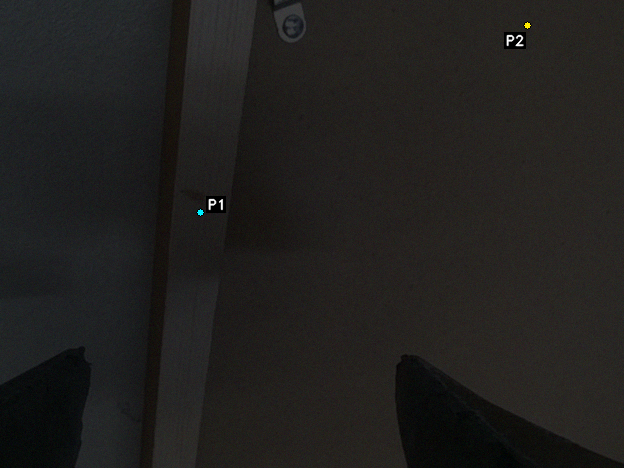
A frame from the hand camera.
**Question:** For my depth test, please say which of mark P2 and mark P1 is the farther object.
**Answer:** mark P2

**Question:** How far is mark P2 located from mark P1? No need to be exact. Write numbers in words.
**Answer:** one hundred fourteen millimetres

